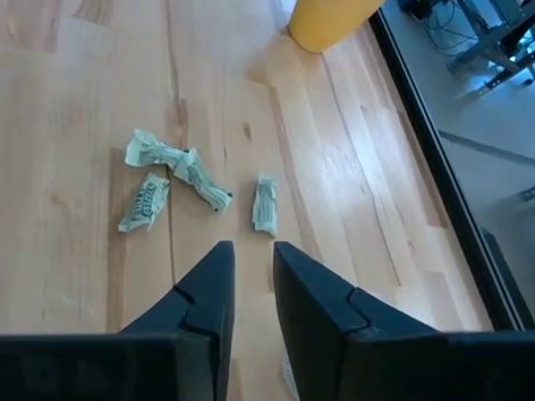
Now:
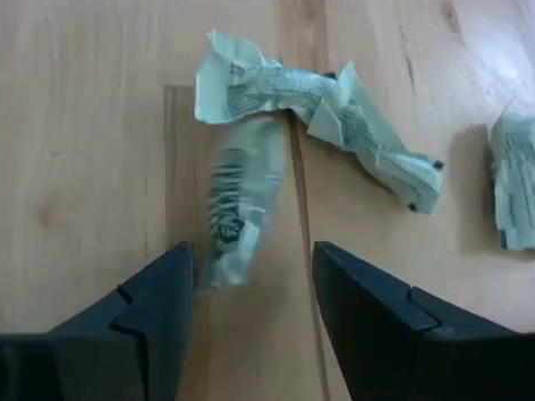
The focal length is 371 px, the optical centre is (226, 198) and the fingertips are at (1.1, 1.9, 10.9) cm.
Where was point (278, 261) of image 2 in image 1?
[158, 226]
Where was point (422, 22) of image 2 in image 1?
[233, 132]
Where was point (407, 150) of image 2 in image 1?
[215, 186]
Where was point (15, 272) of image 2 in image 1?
[40, 222]
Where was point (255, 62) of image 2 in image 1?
[153, 143]
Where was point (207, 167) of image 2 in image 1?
[129, 184]
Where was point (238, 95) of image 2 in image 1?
[144, 155]
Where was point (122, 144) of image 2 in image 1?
[90, 171]
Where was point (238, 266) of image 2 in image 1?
[147, 226]
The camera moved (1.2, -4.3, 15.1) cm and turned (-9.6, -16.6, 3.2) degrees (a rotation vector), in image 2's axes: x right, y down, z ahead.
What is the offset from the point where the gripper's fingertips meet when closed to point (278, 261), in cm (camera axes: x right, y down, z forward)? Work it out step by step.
Same point in image 1: (158, 226)
Lens distortion: small
Without the rotation = (158, 226) rotated by (9.6, 16.6, -3.2) degrees = (266, 164)
Parallax in y = 164 − 261 = -97 px
Pixels from centre = 164 − 198 = -34 px
Depth = (focal length × move down − pixels from centre × move ahead) ÷ parallax = (371 × (-4.3) − (-34) × 15.1) ÷ (-97) = (-1595.3 − (-513.4)) ÷ (-97) = -1081.9 ÷ (-97) = 11.2 cm
Right of the camera = (x − centre x) × depth ÷ focal length = (278 − 226) × 11.2 ÷ 371 = 1.6 cm
Down from the camera = (y − centre y) × depth ÷ focal length = (261 − 198) × 11.2 ÷ 371 = 1.9 cm
Offset = (right, down, depth) − fingertips = (1.6, 1.9, 11.2) − (1.1, 1.9, 10.9) = (0.5, 0.0, 0.3) cm
Would closing now pinch that exact spot? yes
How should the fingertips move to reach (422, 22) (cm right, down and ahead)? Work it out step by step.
Same point in image 1: (233, 132)
Lens distortion: small
Without the rotation = (233, 132) rotated by (9.6, 16.6, -3.2) degrees = (341, 56)
Parallax in x = 341 − 422 = -81 px
Pixels from centre = 341 − 226 = 115 px
Depth = (focal length × move right − pixels from centre × move ahead) ÷ parallax = (371 × 1.2 − 115 × 15.1) ÷ (-81) = (445.2 − 1736.5) ÷ (-81) = -1291.3 ÷ (-81) = 15.9 cm
Right of the camera ≈ 8.5 cm
Down from the camera ≈ -7.7 cm
Offset = (right, down, depth) − fingertips = (8.5, -7.7, 15.9) − (1.1, 1.9, 10.9) = (7.4, -9.6, 5.0) cm
Would closing now pinch that exact spot? no
